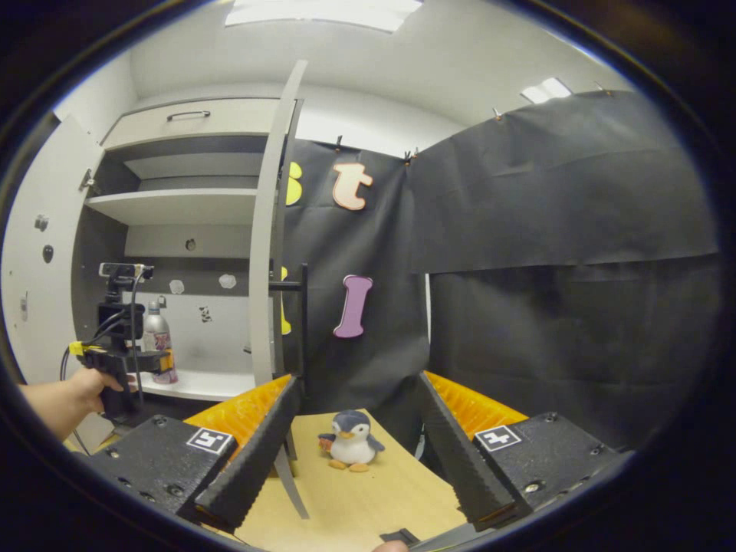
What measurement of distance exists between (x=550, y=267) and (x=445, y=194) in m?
0.518

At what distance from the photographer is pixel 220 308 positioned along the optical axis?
0.568m

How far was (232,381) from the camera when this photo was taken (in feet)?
1.444

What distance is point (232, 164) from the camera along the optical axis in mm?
509

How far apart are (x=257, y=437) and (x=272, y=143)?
0.765ft

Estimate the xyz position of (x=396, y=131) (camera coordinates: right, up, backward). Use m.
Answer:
(0.199, 1.034, -1.289)

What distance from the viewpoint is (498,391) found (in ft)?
2.431

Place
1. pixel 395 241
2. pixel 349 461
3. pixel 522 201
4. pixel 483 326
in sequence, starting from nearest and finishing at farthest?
pixel 349 461 → pixel 522 201 → pixel 483 326 → pixel 395 241

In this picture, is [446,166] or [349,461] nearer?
[349,461]

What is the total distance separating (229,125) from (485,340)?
3.427ft

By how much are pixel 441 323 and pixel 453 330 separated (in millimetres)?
66

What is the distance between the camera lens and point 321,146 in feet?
3.192

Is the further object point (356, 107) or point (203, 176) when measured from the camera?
point (356, 107)

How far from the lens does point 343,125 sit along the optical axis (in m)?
1.092

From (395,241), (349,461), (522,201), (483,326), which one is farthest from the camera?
(395,241)

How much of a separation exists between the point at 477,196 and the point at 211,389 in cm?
102.7

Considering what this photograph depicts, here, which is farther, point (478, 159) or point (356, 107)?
point (356, 107)

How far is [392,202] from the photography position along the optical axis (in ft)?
3.422

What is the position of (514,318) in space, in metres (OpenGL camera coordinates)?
(0.513, -0.164, -0.735)

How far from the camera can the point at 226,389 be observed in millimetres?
383

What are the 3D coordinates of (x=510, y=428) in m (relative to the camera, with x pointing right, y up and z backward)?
(0.057, -0.066, -0.066)

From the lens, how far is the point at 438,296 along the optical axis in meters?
0.975

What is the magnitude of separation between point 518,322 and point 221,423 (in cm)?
88.2
